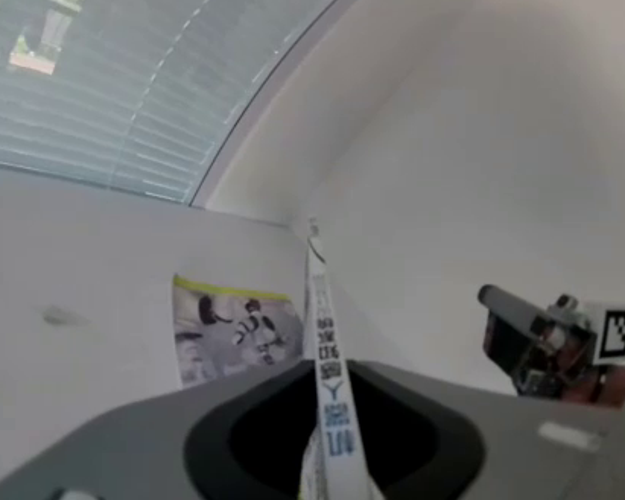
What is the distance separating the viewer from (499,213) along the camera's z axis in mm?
398

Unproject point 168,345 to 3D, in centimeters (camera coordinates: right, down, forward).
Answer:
(-14.1, 9.2, 19.2)

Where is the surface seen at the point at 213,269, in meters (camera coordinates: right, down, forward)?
(-0.144, 0.028, 0.318)

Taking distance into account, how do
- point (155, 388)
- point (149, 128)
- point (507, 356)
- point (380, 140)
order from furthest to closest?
point (380, 140) > point (149, 128) > point (507, 356) > point (155, 388)

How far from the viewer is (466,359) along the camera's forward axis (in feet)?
1.377

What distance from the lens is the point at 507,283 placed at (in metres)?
0.388

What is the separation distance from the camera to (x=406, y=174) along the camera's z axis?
49.8 centimetres

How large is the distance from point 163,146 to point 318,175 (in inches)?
14.71

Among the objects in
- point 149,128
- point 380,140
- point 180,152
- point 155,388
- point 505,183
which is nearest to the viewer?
point 155,388

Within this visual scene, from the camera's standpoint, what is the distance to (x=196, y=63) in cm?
24.5

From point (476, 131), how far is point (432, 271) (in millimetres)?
336

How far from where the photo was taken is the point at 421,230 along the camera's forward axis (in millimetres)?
482

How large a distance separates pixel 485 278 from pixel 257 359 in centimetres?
46.7

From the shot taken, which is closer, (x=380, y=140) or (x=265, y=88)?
(x=265, y=88)

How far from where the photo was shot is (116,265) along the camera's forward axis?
0.213 m

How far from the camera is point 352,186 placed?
567 mm

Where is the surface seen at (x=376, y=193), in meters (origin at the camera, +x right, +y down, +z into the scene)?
(0.154, -0.137, 0.535)

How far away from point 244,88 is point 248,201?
0.793ft

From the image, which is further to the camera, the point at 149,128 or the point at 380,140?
the point at 380,140

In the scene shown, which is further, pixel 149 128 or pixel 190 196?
pixel 190 196

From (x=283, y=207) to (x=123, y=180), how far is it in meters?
0.370

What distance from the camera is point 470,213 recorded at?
0.429 m

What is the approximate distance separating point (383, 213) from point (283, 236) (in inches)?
9.95
